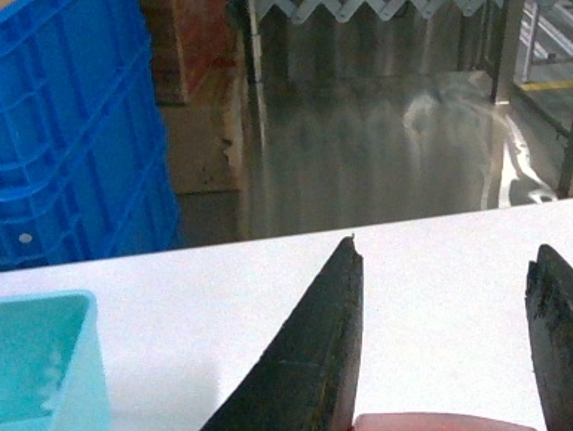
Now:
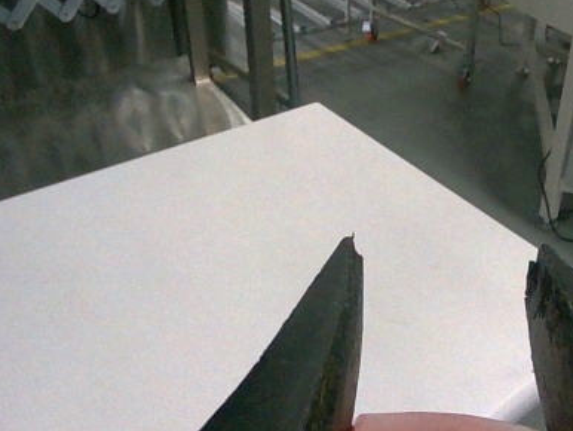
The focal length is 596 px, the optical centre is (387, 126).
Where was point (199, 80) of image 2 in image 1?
[499, 102]
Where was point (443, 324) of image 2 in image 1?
out of view
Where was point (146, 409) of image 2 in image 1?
out of view
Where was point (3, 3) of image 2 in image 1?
out of view
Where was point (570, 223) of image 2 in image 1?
out of view
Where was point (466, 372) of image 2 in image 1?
out of view
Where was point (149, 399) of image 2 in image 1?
out of view
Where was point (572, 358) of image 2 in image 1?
on the gripper
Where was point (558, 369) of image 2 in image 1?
on the gripper
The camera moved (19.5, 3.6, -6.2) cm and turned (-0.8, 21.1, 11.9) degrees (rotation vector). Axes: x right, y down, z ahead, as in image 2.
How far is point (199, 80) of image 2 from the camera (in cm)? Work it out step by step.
In image 1: (499, 102)
Lens distortion: small
Without the rotation = (499, 102) rotated by (0.8, -21.1, -11.9) degrees = (270, 94)
Shift in x = 270 - 199 = 71 px
Pixels from centre = 270 - 387 = -117 px
Depth = (focal length * move right - pixels from centre * move ahead) / shift = (596 * 19.5 - (-117) * (-6.2)) / 71 = (11622 - 725.4) / 71 = 10896.6 / 71 = 153.5 cm
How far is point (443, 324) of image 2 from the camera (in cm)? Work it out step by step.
In image 1: out of view, so can't triangulate
Depth by eye ≈ 48.4 cm
